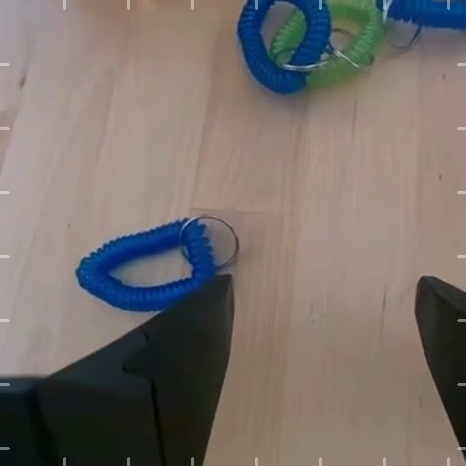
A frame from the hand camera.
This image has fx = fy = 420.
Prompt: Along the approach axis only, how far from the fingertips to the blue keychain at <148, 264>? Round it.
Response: 6 cm.

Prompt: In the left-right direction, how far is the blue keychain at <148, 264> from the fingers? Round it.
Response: Left: 7 cm.

